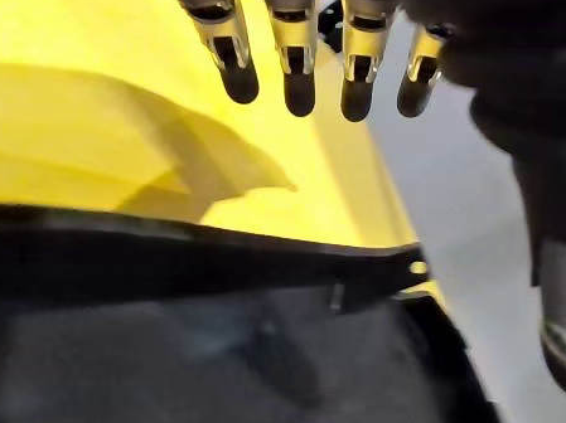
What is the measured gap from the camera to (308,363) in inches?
5.97

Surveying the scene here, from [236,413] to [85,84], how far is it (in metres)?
0.12

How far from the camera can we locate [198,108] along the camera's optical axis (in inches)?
7.95

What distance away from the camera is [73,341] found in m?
0.10

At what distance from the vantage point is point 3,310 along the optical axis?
9.4 cm

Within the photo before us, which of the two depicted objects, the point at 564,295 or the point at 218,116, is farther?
the point at 218,116

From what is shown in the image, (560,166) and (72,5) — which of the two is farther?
(72,5)

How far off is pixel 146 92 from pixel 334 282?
11.6 cm

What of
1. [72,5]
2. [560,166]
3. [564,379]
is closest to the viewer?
[560,166]

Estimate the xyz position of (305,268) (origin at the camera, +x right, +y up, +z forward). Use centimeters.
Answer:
(0.9, -2.3, 15.8)

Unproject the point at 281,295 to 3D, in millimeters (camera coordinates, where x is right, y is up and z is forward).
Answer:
(0, -34, 158)

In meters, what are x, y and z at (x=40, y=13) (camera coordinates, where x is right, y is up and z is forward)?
(-0.082, 0.068, 0.150)

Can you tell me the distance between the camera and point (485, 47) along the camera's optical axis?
0.06 metres

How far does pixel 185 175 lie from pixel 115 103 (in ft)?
0.12

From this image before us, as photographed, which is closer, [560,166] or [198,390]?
[560,166]

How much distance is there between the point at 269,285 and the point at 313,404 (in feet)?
0.16

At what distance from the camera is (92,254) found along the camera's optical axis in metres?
0.10

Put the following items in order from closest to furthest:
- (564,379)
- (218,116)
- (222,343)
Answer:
(564,379)
(222,343)
(218,116)

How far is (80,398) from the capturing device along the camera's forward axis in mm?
95

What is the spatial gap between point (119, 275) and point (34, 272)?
0.02 metres

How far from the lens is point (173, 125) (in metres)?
0.18

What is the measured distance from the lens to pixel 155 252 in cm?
10.8

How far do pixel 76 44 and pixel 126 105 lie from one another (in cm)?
2.5
